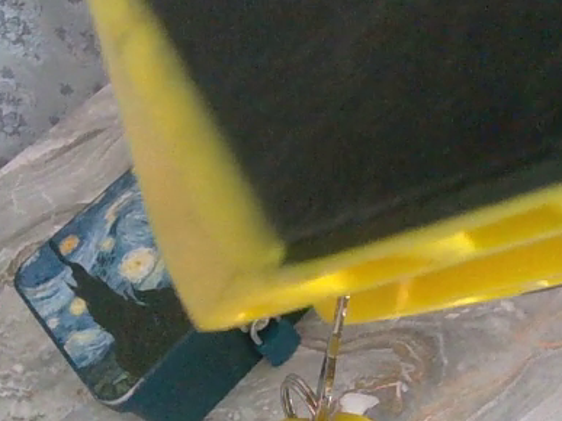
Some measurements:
Query: Can you tell if the blue printed padlock at pixel (122, 311) is more than 20 centimeters away from the camera? (Y/N)
Result: Y
Query: Can you tell if the surface at (10, 42) is more than 30 centimeters away from the camera? (Y/N)
Result: Y
Query: Can you tell if the surface at (160, 317) is more than 40 centimeters away from the camera? (Y/N)
Result: N
Query: Can you tell if the surface at (124, 357) is more than 58 centimeters away from the camera? (Y/N)
Result: N
